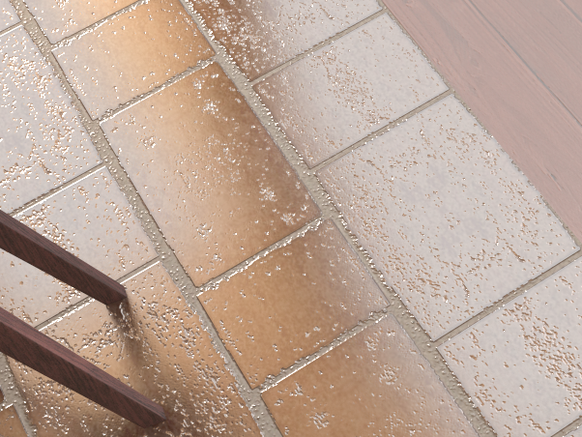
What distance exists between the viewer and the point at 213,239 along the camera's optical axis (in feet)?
6.62

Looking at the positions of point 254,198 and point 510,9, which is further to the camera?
point 510,9

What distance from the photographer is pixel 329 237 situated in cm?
199

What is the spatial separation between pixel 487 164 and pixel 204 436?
903 millimetres

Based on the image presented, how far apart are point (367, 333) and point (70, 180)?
0.83 m

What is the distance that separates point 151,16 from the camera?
232cm

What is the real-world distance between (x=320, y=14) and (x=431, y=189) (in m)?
0.59

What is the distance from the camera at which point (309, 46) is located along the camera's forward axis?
223 centimetres

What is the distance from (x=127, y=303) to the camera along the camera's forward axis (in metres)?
1.97

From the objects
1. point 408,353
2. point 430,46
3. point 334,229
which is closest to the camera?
point 408,353

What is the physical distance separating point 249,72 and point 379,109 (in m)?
0.35

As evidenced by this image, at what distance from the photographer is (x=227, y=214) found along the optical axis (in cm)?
204

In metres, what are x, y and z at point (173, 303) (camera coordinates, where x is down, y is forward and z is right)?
(0.19, 1.96, -0.27)

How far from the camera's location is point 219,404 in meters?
1.84

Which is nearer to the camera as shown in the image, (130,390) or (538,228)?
(130,390)

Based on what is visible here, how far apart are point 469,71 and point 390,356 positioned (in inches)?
30.2

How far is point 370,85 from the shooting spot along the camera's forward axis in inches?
84.8

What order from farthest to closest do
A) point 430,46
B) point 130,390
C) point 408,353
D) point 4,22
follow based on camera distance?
point 4,22
point 430,46
point 408,353
point 130,390

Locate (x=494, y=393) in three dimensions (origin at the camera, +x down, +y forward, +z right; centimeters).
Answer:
(37, 179, 43)

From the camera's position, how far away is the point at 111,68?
2263 mm

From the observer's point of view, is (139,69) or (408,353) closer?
(408,353)

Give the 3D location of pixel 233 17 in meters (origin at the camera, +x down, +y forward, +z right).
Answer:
(-0.53, 2.29, -0.15)

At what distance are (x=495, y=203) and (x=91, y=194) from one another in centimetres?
97
